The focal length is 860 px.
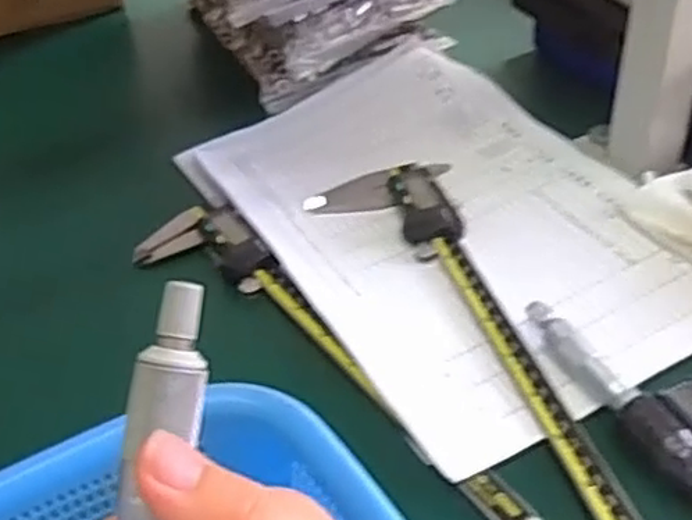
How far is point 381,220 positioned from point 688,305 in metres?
0.174

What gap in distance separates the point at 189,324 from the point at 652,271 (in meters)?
0.337

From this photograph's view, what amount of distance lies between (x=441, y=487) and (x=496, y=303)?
0.368ft

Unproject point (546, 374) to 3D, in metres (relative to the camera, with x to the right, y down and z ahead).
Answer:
(0.097, 0.055, 0.438)

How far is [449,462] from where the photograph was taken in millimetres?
407

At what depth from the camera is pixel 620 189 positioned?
0.527 m

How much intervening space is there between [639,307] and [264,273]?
20.2cm

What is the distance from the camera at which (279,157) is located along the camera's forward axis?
0.588 m

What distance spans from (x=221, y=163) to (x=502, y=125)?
189 millimetres

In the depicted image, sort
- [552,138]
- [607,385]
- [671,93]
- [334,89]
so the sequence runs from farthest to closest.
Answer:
[334,89]
[552,138]
[671,93]
[607,385]

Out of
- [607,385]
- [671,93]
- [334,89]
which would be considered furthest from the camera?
[334,89]

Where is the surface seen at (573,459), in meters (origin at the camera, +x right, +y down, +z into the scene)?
(0.100, 0.088, 0.404)

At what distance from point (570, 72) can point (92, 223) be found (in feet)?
1.457

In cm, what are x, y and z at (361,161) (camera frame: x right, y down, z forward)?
(1.0, -6.8, 59.0)

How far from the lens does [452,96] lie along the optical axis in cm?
60.7

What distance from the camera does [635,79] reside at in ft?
1.659

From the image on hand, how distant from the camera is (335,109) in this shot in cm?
62.1

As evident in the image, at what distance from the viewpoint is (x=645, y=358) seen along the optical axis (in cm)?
44.5

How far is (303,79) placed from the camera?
0.620 meters

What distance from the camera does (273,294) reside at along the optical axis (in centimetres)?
48.8

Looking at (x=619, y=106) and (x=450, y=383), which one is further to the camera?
(x=619, y=106)
